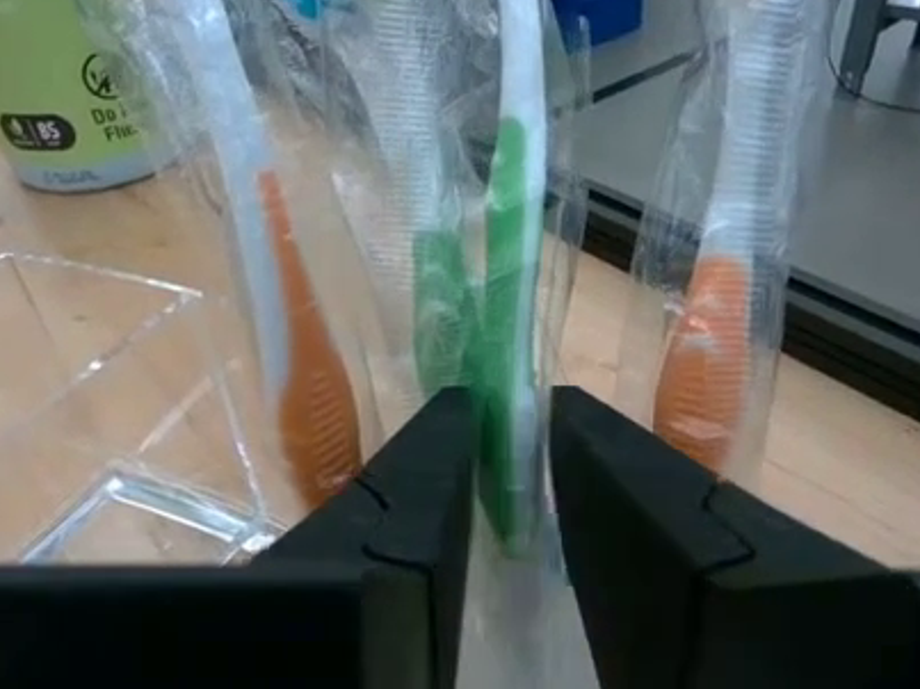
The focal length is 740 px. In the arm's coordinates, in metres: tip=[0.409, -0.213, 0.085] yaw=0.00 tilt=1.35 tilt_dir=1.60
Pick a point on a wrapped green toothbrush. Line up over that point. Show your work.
Wrapped green toothbrush: at (503, 217)
Going straight down, the gripper lands at: (508, 413)
Offset right in the picture ~ 0.001 m
Offset up in the picture ~ 0.005 m
Picture right, in the arm's axes = (cos(yaw), sin(yaw)) = (cos(0.00), sin(0.00)) = (1.000, 0.000)
Picture up, in the arm's axes = (-sin(yaw), cos(yaw)) = (0.000, 1.000)
Move = offset right * picture right + offset up * picture up = 0.001 * (1.000, 0.000) + 0.005 * (0.000, 1.000) = (0.001, 0.005) m
Target = tip + move = (0.409, -0.213) + (0.001, 0.005) = (0.410, -0.208) m
Length of the move = sqrt(0.001**2 + 0.005**2) = 0.005 m
Lined up before the move (within 0.02 m)? 0.005 < 0.02, so yes
